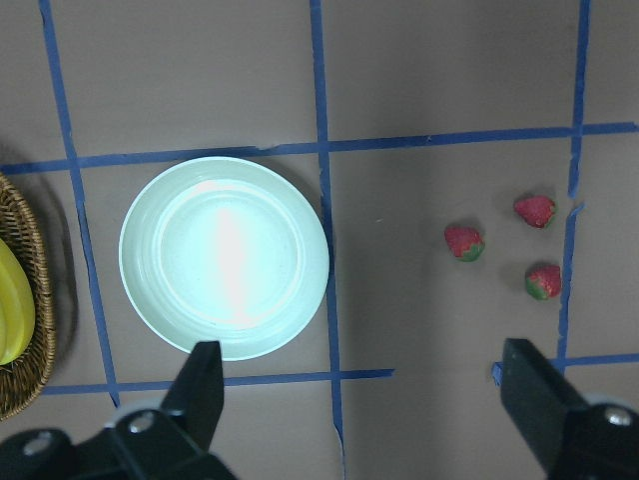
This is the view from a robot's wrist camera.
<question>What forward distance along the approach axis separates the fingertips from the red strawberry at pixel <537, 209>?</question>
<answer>28.2cm from the fingertips.</answer>
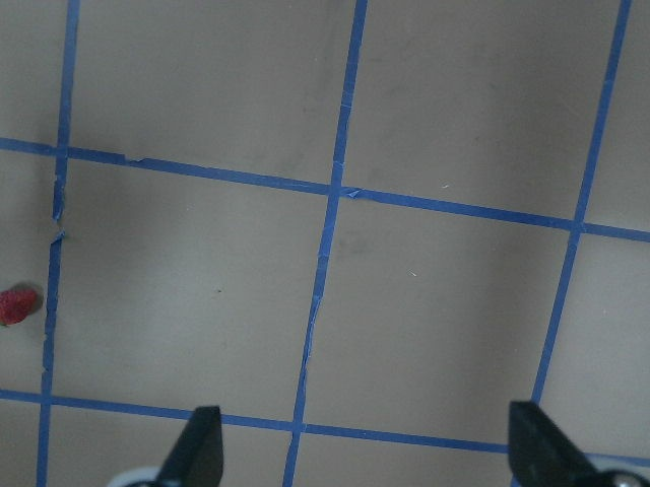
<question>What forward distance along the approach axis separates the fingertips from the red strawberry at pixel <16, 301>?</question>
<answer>25.0cm from the fingertips.</answer>
